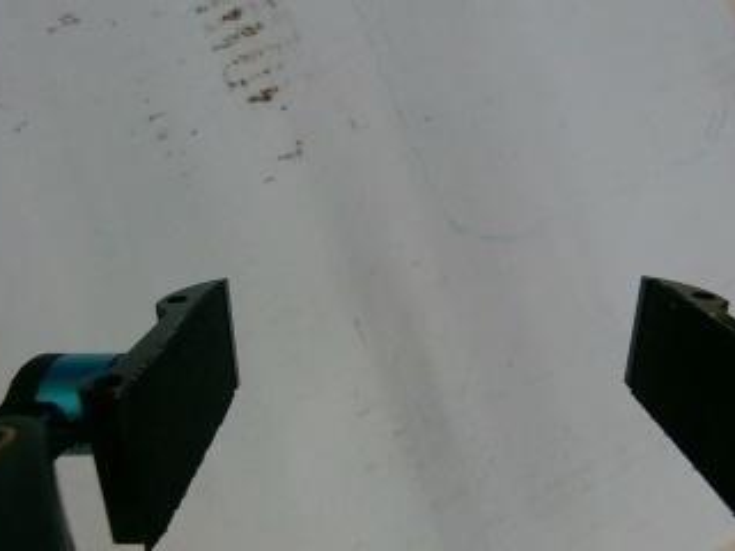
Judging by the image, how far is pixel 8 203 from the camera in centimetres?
24.5

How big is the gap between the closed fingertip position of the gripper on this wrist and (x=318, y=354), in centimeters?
14.7

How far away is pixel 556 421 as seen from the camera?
0.842ft

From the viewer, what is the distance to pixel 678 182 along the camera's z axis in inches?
10.59

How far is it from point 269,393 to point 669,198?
237 millimetres

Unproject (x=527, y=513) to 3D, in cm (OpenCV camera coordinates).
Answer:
(8.2, 12.2, 25.3)

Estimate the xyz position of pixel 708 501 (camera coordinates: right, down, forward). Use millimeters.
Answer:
(182, 120, 260)

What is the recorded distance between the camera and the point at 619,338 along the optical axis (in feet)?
0.858

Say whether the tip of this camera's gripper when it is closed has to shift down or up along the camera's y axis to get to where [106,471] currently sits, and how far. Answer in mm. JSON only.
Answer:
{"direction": "down", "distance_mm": 19}

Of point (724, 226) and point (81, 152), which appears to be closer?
point (81, 152)

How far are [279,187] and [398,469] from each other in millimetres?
155

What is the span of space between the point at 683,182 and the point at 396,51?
172 mm

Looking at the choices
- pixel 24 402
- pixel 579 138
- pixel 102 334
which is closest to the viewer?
pixel 24 402

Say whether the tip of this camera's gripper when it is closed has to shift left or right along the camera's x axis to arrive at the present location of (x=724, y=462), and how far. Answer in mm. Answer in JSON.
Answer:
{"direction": "right", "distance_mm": 44}

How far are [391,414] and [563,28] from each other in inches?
8.96

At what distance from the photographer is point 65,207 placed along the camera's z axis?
0.246 metres

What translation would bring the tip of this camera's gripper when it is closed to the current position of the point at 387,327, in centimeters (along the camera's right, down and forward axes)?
(-0.1, 2.0, 14.2)

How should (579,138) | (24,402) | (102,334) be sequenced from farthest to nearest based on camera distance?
(579,138), (102,334), (24,402)

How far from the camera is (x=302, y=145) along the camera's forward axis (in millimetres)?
256

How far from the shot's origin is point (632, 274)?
0.867 feet

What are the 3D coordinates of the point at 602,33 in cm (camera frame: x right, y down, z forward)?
(13.0, -13.4, 27.1)

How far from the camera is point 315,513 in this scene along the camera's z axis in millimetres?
246

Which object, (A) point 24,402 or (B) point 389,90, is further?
(B) point 389,90

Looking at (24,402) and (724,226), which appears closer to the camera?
(24,402)

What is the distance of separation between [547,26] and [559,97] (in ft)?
0.132

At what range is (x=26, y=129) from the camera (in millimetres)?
247

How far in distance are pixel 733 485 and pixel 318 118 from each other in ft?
0.756
